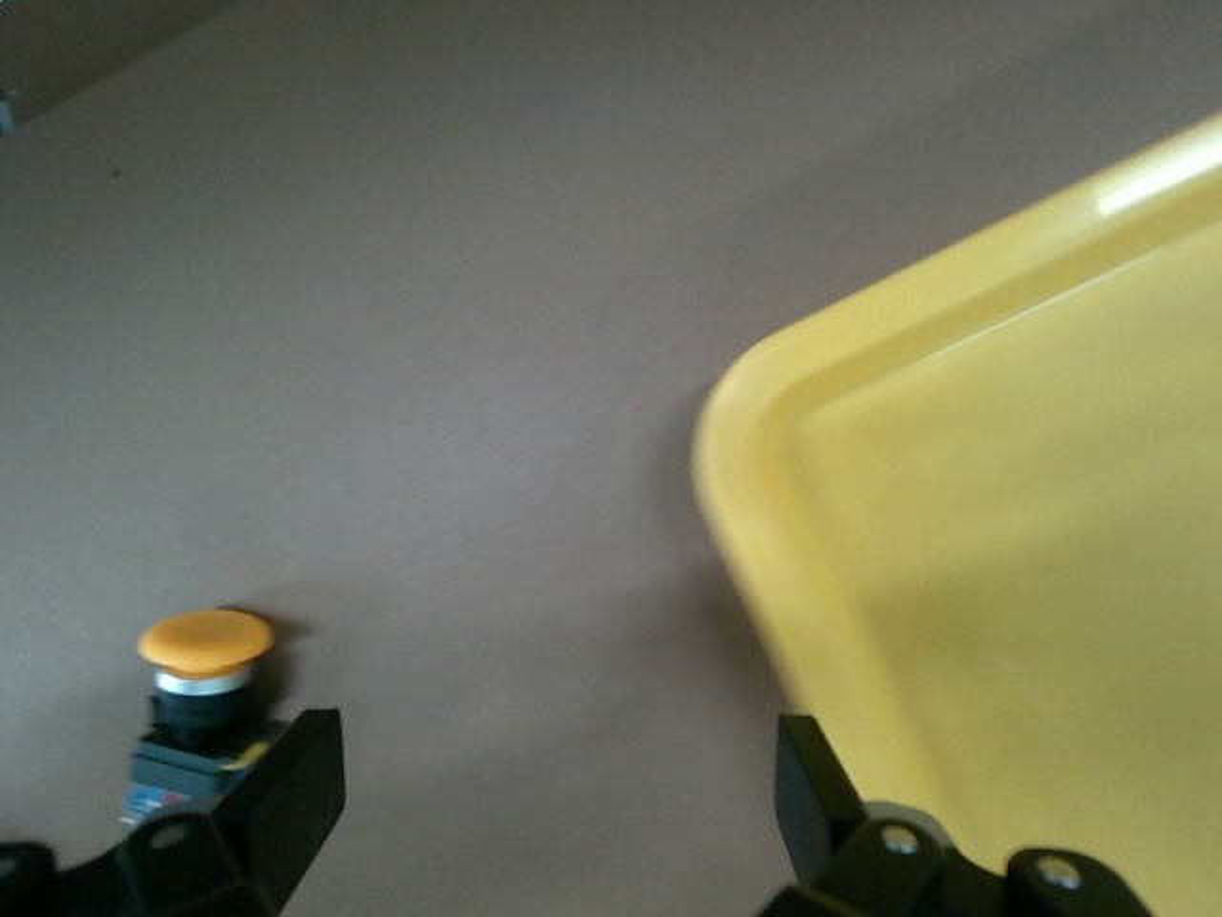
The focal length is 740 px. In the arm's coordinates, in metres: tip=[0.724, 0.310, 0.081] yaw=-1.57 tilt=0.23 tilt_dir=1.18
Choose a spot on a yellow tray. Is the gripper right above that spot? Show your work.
Yellow tray: pixel (961, 472)
Spot straight below the gripper: (632, 634)
Offset right in the image ≈ 0.101 m
Offset up in the image ≈ 0.052 m
Image right, in the arm's axes = (cos(yaw), sin(yaw)) = (cos(-1.57), sin(-1.57)) = (0.001, -1.000)
Image up, in the arm's axes = (-sin(yaw), cos(yaw)) = (1.000, 0.001)
Move = offset right × image right + offset up × image up = 0.101 × (0.001, -1.000) + 0.052 × (1.000, 0.001) = (0.052, -0.101) m
New position = tip + move = (0.724, 0.310) + (0.052, -0.101) = (0.776, 0.209) m
Length of the move = √(0.052² + (-0.101)²) = 0.114 m
Lined up (within 0.02 m)? 0.114 ≥ 0.02, so no
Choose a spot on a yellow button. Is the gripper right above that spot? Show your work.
Yellow button: pixel (214, 640)
Spot straight below the gripper: (632, 634)
Offset right in the image ≈ -0.138 m
Offset up in the image ≈ -0.002 m
Image right, in the arm's axes = (cos(yaw), sin(yaw)) = (cos(-1.57), sin(-1.57)) = (0.001, -1.000)
Image up, in the arm's axes = (-sin(yaw), cos(yaw)) = (1.000, 0.001)
Move = offset right × image right + offset up × image up = -0.138 × (0.001, -1.000) + (-0.002) × (1.000, 0.001) = (-0.002, 0.138) m
New position = tip + move = (0.724, 0.310) + (-0.002, 0.138) = (0.722, 0.448) m
Length of the move = √((-0.002)² + 0.138²) = 0.138 m
Lined up (within 0.02 m)? 0.138 ≥ 0.02, so no
